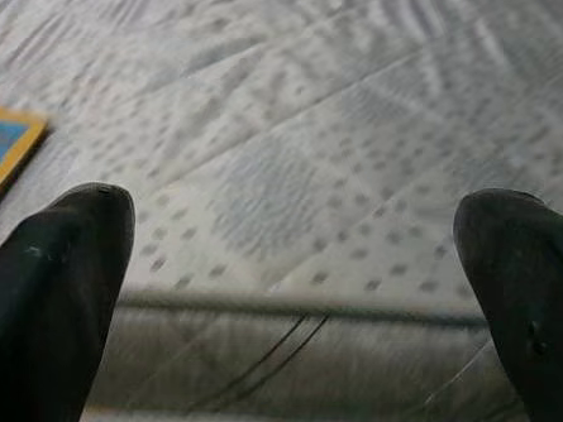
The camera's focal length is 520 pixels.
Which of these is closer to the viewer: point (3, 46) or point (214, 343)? point (214, 343)
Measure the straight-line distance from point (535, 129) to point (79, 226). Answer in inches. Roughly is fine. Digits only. 15
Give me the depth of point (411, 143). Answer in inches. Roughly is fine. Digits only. 14
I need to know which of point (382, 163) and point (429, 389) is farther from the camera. point (382, 163)
